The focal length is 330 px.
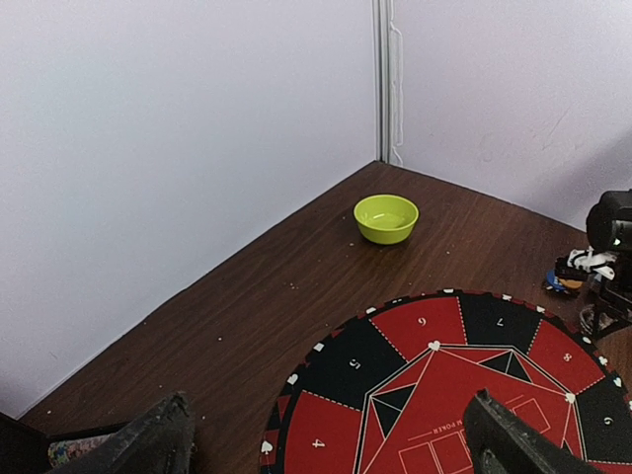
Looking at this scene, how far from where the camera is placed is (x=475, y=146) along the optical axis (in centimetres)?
71.8

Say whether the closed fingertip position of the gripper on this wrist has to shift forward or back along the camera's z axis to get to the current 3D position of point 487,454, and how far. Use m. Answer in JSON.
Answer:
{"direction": "back", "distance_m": 0.017}

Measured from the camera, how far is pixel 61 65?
0.28m

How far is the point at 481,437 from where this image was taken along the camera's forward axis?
0.260 feet

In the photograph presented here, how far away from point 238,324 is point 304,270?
5.70 inches

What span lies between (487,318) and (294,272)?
313 mm

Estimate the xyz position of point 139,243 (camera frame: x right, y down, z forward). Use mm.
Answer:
(-283, -6, 453)

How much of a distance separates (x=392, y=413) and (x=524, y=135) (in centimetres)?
63.3

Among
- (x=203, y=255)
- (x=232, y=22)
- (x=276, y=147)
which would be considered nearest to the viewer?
(x=232, y=22)

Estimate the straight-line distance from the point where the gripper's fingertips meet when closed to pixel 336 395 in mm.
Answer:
305

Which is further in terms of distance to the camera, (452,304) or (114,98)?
(452,304)

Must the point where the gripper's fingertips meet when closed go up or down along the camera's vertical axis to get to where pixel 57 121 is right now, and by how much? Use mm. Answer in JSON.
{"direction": "up", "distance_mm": 208}

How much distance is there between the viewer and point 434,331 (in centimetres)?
43.1

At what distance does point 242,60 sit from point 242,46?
0.02 meters

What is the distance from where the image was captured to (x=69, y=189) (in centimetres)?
34.4

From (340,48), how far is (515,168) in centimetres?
47.9

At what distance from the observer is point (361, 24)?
652mm

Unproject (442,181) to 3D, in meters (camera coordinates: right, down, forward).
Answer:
(0.282, -0.159, 0.757)

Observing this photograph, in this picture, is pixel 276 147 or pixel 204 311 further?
pixel 276 147

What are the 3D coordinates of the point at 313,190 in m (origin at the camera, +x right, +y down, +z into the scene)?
(-0.026, -0.126, 0.728)

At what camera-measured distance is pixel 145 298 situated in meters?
0.49

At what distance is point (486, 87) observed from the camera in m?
0.62

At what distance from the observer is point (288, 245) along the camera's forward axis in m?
0.61

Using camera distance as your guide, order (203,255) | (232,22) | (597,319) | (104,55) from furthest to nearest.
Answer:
(203,255)
(232,22)
(597,319)
(104,55)

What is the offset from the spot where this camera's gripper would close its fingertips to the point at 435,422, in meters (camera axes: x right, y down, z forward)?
(0.125, 0.147, 0.237)

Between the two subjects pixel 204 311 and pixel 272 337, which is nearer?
pixel 272 337

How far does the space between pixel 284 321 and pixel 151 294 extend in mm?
230
